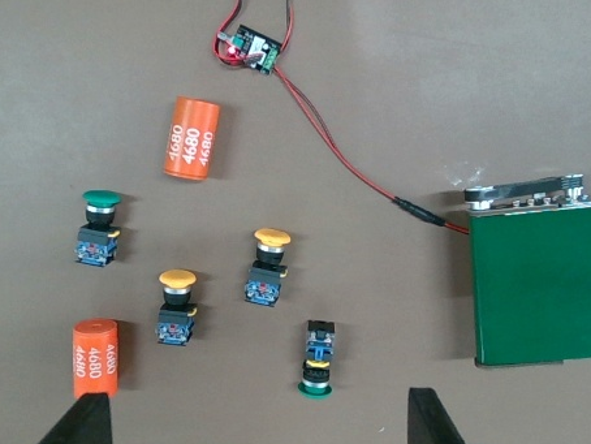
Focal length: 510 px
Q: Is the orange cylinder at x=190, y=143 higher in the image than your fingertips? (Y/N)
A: Y.
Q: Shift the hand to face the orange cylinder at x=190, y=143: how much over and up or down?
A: Shift it 95 millimeters left and 100 millimeters up.
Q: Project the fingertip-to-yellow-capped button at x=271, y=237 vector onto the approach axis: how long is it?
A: Looks like 365 millimeters.
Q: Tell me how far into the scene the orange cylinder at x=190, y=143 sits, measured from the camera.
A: The depth is 509 millimeters.
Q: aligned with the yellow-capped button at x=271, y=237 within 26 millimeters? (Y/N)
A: Y.
